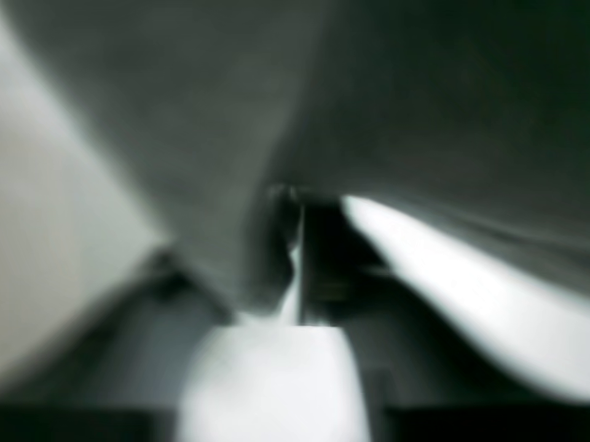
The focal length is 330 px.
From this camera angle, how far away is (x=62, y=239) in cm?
13.1

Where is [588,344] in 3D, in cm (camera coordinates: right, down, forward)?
(13.2, 5.6, 15.6)

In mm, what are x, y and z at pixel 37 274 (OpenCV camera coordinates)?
(-101, 21, 125)

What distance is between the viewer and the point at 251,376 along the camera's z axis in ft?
0.411

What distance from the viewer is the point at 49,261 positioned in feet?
0.418

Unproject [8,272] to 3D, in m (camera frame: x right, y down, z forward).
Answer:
(-0.112, 0.020, 0.123)

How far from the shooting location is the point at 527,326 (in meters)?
0.154

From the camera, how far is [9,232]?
128mm

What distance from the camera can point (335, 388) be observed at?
12.8 cm

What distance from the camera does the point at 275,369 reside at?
12.7 centimetres

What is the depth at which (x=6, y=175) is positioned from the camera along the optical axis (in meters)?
0.134

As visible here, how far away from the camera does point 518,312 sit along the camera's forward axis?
15.5cm
